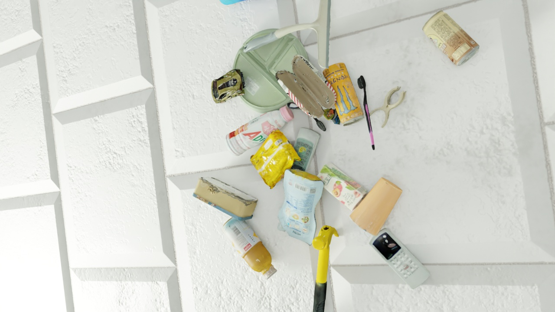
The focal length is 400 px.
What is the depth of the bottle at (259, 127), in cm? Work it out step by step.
Edges: (228, 147), (292, 111)
Actual span ≈ 19.5 cm
Span in the image = √((292 - 228)² + (147 - 111)²) = 73 px
Depth = focal length × actual span / span in the image = 400 × 19.5 / 73 = 106.8 cm
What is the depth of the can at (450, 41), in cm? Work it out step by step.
Edges: (430, 18), (470, 58)
Actual span ≈ 12.3 cm
Span in the image = √((470 - 430)² + (58 - 18)²) = 57 px
Depth = focal length × actual span / span in the image = 400 × 12.3 / 57 = 86.3 cm
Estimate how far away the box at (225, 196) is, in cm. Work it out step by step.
Edges: (197, 183), (253, 212)
Actual span ≈ 17.5 cm
Span in the image = √((253 - 197)² + (212 - 183)²) = 63 px
Depth = focal length × actual span / span in the image = 400 × 17.5 / 63 = 111.1 cm
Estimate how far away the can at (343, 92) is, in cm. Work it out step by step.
Edges: (332, 64), (354, 122)
Actual span ≈ 15.1 cm
Span in the image = √((354 - 332)² + (122 - 64)²) = 62 px
Depth = focal length × actual span / span in the image = 400 × 15.1 / 62 = 97.4 cm
